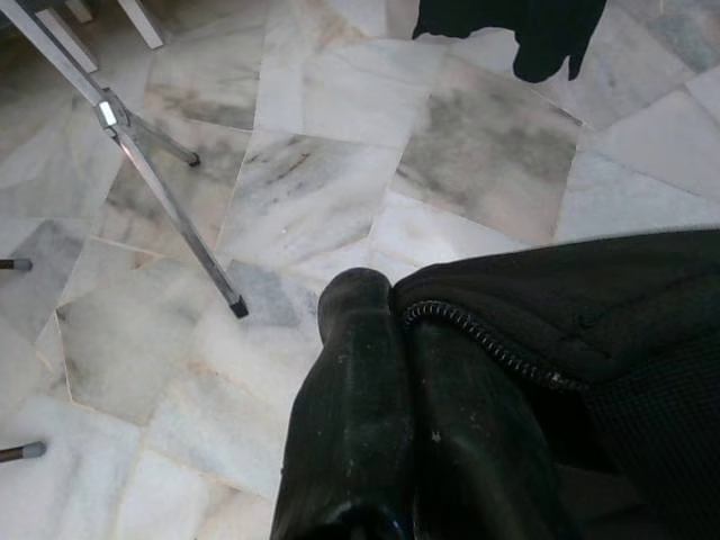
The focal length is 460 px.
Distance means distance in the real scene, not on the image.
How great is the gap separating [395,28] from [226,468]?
919 millimetres

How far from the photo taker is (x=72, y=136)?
1.019 metres

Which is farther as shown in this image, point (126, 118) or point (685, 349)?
point (126, 118)

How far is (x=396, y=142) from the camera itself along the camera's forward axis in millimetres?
856

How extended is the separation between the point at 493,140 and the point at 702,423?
2.705 feet

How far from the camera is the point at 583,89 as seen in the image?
84.1cm

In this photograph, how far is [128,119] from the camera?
2.021ft

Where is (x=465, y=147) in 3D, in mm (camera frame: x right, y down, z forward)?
(186, -225, 827)

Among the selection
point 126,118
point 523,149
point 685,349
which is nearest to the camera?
point 685,349

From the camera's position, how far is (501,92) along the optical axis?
2.836ft

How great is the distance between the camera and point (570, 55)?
2.166ft

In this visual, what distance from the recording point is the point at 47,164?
39.19 inches

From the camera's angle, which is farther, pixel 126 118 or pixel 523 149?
pixel 523 149

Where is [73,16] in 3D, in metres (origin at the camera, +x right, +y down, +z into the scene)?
(-0.758, -0.668, 1.182)

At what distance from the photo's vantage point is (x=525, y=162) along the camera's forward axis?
0.795 m

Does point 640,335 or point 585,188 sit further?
point 585,188

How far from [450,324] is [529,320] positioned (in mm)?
12

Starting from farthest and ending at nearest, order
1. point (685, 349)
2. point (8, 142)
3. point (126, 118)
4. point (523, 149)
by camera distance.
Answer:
point (8, 142) > point (523, 149) > point (126, 118) > point (685, 349)

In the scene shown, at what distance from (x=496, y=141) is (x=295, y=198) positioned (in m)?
0.383

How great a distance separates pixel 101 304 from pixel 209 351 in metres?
0.244

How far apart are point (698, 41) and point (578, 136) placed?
313mm

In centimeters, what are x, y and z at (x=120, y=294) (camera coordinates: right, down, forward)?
(-43.9, 4.2, 81.9)

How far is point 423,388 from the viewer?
0.061 m
